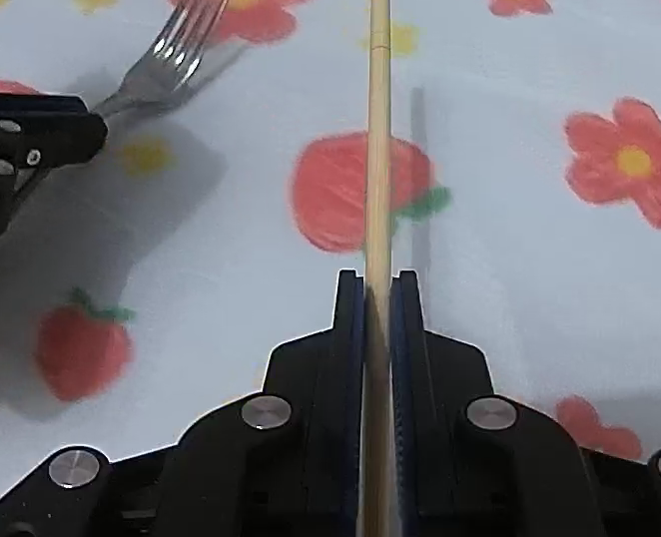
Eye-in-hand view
Find the distance between the spot at pixel 442,445 and the camera. Measure in centimeters.

8.2 cm

Now determine: the spot at pixel 24,324 or the pale wooden chopstick seen at 375,146, which is farther from the camera?

The spot at pixel 24,324

which is nearer, the spot at pixel 361,297 or the spot at pixel 17,319

The spot at pixel 361,297

Okay, the spot at pixel 105,297 versus the spot at pixel 141,130: which one's closer to the camera?

The spot at pixel 105,297

the depth at the spot at pixel 184,349, in centimeters?

18.2 cm

Tell me if the fork seen at 176,56 is nearer to the camera than 9.8 cm. (yes/no)

No

